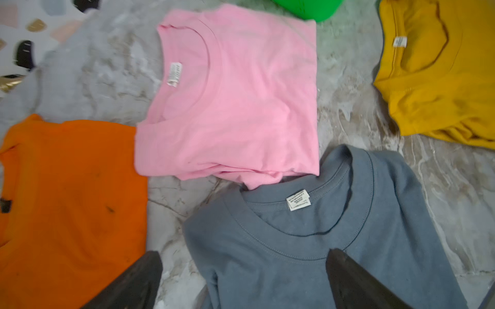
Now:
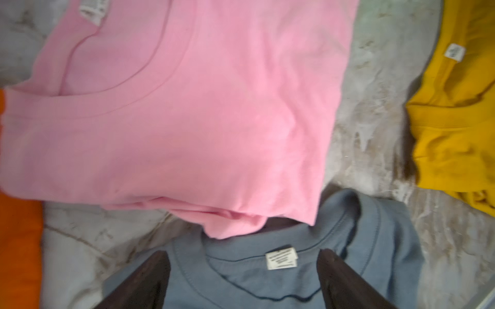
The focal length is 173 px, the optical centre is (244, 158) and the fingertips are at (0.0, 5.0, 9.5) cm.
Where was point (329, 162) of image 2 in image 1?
[322, 132]
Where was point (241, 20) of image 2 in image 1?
[246, 63]
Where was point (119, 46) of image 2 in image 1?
[186, 93]
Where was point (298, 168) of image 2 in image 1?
[298, 137]
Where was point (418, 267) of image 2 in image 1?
[419, 193]
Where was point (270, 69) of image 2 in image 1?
[267, 83]
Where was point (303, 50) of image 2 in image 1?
[284, 68]
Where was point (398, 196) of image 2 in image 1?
[391, 148]
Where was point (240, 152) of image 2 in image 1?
[257, 133]
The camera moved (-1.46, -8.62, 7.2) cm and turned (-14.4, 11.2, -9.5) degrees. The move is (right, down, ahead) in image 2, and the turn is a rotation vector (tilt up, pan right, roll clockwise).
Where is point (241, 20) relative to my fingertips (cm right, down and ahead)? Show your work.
Same point in image 1: (246, 63)
Lens distortion: small, but non-square pixels can throw off triangulation
Depth ≈ 14.1 cm
Right of the camera ≈ -0.2 cm
Down from the camera ≈ -10.6 cm
From the fingertips = (right, down, depth) − fingertips = (-0.2, -10.6, 14.1) − (0.0, 5.0, 9.5) = (-0.2, -15.6, 4.6) cm
Is that point where the fingertips would close? no
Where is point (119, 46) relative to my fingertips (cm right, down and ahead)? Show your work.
Same point in image 1: (186, 93)
Lens distortion: small
Corrected for the turn = (186, 93) rotated by (14.4, -11.2, 9.5) degrees = (151, 12)
Shift in y = 12 − 46 = -34 px
Pixels from centre = 12 − 158 = -146 px
Depth = (focal length × move down − pixels from centre × move ahead) / shift = (173 × (-8.62) − (-146) × 7.2) / (-34) = (-1491.26 − (-1051.2)) / (-34) = -440.06 / (-34) = 12.9 cm
Right of the camera ≈ -9.4 cm
Down from the camera ≈ -7.9 cm
From the fingertips = (right, down, depth) − fingertips = (-9.4, -7.9, 12.9) − (0.0, 5.0, 9.5) = (-9.4, -12.9, 3.4) cm
Is that point where the fingertips would close? no
